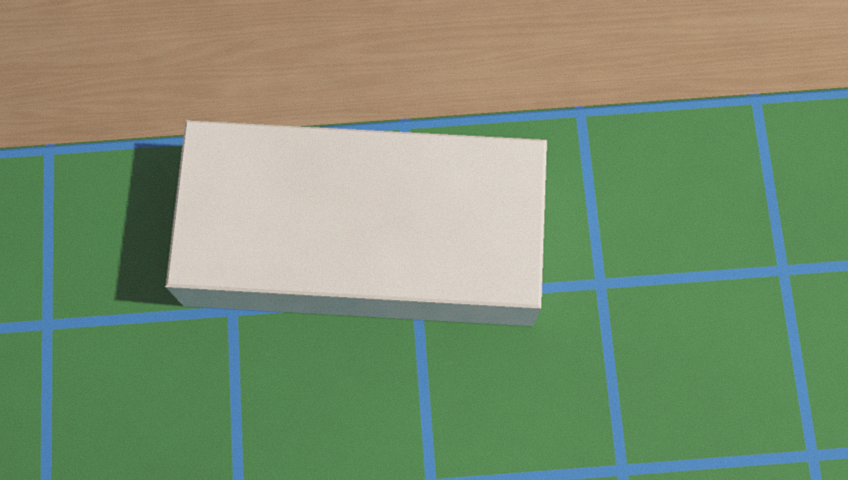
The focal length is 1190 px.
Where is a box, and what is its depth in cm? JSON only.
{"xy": [359, 223], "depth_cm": 34.7}
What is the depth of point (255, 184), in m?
0.350
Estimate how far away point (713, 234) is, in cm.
37.5
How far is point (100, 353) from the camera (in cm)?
36.6
